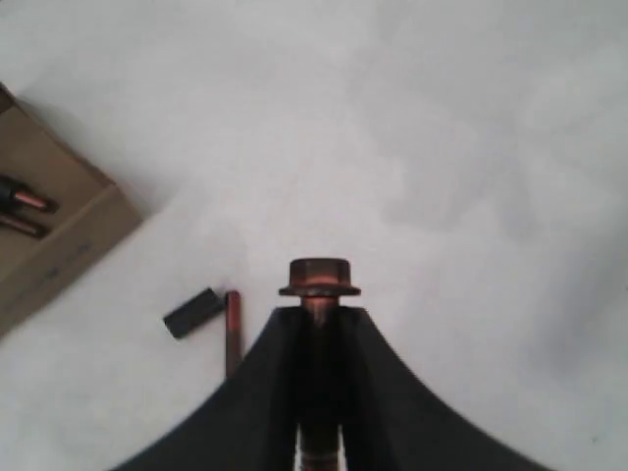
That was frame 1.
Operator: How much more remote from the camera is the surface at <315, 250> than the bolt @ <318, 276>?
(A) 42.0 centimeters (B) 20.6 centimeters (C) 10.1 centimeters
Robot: B
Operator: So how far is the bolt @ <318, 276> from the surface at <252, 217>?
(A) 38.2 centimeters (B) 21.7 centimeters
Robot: B
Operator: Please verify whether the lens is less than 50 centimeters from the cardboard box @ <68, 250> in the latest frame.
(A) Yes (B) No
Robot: A
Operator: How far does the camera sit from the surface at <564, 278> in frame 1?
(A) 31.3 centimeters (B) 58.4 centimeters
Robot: A
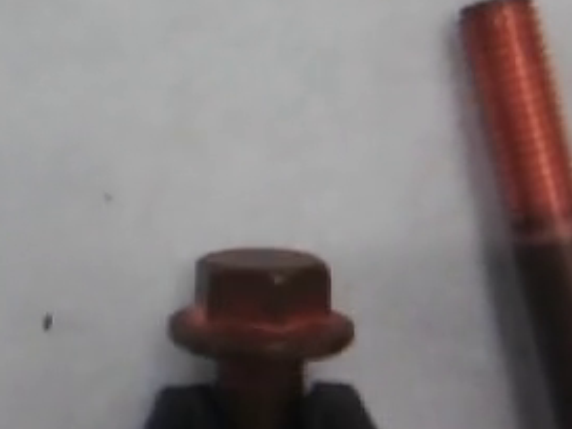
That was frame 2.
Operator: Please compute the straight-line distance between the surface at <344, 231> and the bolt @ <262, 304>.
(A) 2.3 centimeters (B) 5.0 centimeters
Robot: A
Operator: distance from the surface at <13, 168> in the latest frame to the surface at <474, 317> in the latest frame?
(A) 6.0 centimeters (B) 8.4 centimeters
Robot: A
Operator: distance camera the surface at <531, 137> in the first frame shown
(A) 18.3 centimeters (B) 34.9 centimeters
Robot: B
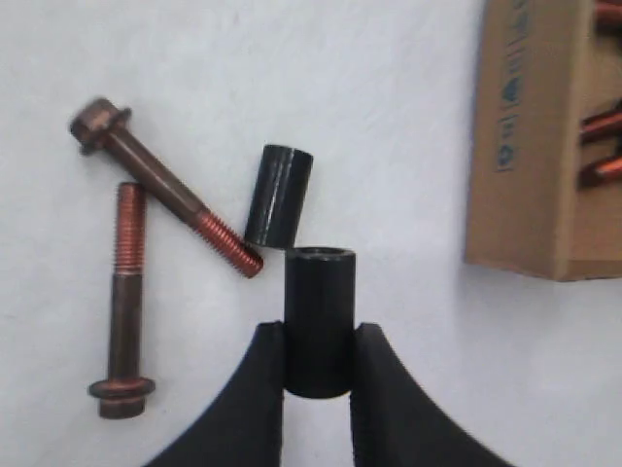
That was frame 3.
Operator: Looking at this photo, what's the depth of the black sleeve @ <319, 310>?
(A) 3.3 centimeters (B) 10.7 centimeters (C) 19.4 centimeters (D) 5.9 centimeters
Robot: B
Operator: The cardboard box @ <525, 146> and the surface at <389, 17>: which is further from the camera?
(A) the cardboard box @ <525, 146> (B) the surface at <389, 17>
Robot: B
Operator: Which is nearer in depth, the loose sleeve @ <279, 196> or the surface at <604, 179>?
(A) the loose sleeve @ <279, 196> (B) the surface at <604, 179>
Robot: A
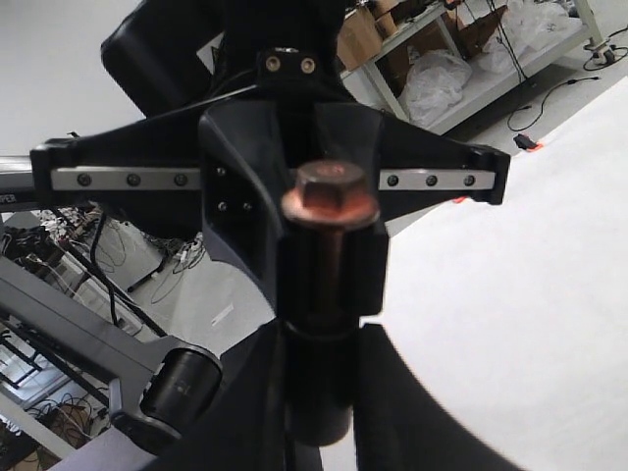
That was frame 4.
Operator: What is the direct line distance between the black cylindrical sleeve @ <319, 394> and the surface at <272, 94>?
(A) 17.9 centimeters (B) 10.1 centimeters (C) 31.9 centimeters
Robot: B
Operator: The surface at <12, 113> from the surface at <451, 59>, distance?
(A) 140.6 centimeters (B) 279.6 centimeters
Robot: B
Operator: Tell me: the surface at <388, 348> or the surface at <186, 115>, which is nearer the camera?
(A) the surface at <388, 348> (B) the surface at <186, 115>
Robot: A
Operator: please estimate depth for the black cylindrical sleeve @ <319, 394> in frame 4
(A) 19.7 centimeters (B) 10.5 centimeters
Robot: B
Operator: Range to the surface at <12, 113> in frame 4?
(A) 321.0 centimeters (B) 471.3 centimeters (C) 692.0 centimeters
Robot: A
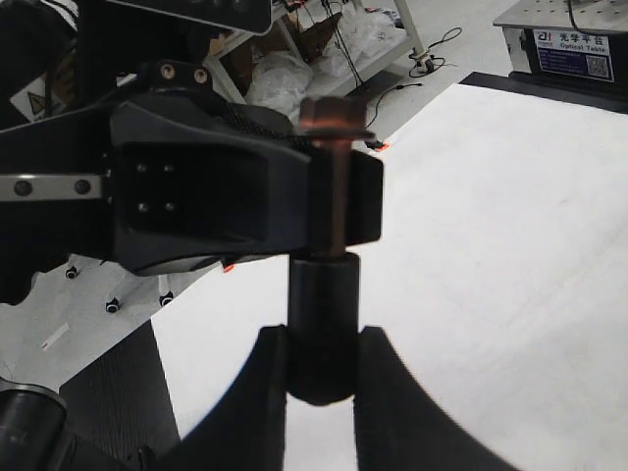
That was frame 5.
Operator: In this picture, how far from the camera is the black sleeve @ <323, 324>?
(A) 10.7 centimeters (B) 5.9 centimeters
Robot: A
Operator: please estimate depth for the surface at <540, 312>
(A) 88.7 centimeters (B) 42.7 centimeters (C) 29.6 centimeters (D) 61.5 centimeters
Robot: B
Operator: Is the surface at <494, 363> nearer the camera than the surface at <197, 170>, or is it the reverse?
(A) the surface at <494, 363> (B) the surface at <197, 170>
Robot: B
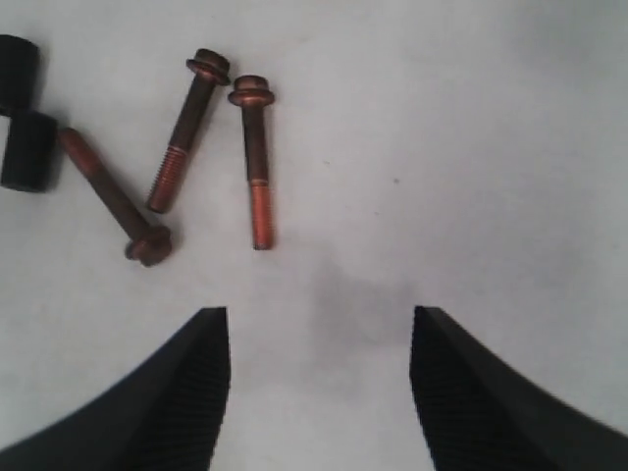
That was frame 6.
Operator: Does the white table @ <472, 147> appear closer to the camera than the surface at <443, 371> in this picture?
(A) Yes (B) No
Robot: B
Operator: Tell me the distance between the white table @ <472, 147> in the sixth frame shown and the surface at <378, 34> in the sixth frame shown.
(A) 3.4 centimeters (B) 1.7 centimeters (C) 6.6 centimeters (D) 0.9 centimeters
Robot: C
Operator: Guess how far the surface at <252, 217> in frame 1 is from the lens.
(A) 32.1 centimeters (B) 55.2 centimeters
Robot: A
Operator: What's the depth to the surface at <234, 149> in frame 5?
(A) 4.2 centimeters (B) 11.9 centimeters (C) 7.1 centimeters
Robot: B
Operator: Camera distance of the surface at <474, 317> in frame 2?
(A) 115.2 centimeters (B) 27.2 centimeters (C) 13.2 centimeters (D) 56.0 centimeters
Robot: C
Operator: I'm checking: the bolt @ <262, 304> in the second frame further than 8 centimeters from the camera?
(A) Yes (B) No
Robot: A
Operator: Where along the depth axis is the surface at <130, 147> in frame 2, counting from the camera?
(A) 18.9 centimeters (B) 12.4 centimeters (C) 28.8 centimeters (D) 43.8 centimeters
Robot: B
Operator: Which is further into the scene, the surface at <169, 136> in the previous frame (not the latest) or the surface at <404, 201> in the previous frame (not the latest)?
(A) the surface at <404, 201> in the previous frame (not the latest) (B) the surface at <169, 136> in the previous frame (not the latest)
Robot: A
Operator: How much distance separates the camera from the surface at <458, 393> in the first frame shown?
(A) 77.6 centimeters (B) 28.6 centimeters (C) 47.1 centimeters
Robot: B
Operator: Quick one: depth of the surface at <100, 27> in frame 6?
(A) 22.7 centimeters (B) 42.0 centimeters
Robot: A
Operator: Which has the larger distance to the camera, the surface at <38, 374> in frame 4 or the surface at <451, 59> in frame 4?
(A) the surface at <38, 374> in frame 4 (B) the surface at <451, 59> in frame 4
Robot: A
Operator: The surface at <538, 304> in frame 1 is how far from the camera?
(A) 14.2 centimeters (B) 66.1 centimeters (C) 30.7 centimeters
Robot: C
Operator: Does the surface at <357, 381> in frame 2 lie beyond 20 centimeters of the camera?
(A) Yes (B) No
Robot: B
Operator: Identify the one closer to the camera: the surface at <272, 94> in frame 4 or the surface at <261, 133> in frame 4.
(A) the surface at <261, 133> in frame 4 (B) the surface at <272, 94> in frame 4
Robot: A
